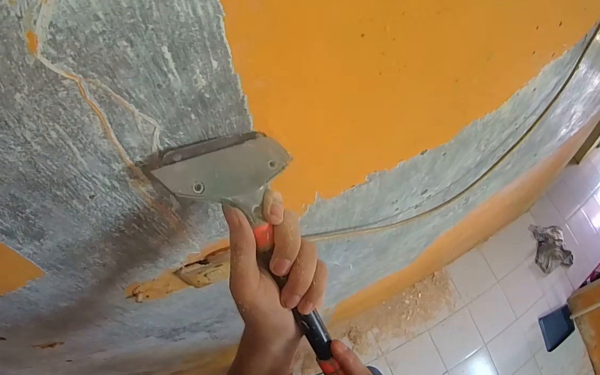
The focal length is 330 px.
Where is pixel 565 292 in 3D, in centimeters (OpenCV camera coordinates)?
(237.7, 90.6, 206.4)

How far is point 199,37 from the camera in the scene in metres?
0.17

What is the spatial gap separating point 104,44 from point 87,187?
0.12 m

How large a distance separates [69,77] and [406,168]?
429mm

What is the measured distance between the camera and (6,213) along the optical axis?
18.4 centimetres

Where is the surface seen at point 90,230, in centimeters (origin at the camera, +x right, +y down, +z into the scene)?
(-19.0, 4.1, 25.5)

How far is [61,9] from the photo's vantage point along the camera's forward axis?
110mm

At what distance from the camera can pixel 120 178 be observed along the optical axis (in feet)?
0.73

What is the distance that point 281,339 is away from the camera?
258mm

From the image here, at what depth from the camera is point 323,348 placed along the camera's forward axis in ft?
0.85

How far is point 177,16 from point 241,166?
12.2cm

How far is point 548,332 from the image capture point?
1.87 metres

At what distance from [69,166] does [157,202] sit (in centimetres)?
9.2

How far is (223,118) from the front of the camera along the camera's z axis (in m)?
0.23

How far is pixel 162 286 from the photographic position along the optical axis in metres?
0.42

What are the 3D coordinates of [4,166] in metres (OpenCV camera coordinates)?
(-0.197, -0.014, 0.154)
